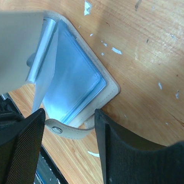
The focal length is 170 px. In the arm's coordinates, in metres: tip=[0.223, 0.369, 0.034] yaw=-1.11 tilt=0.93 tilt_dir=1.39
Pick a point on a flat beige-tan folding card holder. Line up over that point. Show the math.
Flat beige-tan folding card holder: at (77, 80)
Going straight down, the gripper lands at: (70, 112)
Gap right in the image ~ -0.005 m (measured in the arm's xy plane; from this camera angle, the point appears right of the landing spot)
Gap up in the image ~ 0.026 m
Image right, in the arm's axes = (cos(yaw), sin(yaw)) = (cos(-1.11), sin(-1.11)) = (0.445, -0.896)
Image up, in the arm's axes = (-sin(yaw), cos(yaw)) = (0.896, 0.445)
Move = gap right * image right + gap up * image up = -0.005 * (0.445, -0.896) + 0.026 * (0.896, 0.445) = (0.021, 0.016) m
Goal = tip + move = (0.223, 0.369) + (0.021, 0.016) = (0.244, 0.385) m
Distance to move = sqrt(0.021**2 + 0.016**2) = 0.026 m
Lined up already (within 0.02 m)? 0.026 >= 0.02, so no
